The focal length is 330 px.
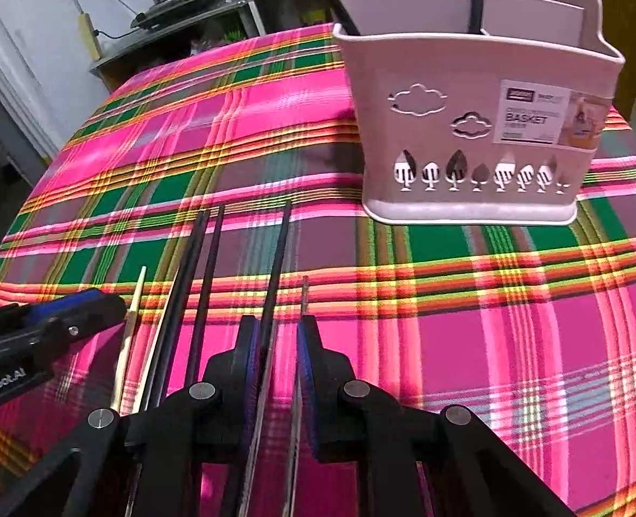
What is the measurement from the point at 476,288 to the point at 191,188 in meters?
0.22

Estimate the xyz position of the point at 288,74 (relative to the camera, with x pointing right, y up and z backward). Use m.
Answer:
(-0.028, 0.211, -0.337)

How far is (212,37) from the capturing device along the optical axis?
1031 mm

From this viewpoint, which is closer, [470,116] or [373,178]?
[470,116]

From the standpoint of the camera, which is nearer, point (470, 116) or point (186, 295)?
point (470, 116)

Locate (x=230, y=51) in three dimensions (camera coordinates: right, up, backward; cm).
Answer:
(-13.7, 34.5, -46.0)

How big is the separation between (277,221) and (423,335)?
0.380 ft

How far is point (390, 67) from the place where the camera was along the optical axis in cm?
11.9

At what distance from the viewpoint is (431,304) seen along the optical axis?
0.16 m

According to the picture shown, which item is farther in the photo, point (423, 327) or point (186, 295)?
point (186, 295)

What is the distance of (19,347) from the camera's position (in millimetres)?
88

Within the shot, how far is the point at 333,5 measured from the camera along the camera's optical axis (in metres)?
0.12

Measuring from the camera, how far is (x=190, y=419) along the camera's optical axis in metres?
0.07

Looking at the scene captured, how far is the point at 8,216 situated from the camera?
1.71 meters

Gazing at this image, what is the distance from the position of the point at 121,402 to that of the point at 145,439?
13.0 centimetres

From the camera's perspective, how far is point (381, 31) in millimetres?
140

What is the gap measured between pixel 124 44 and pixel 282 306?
1.45 metres
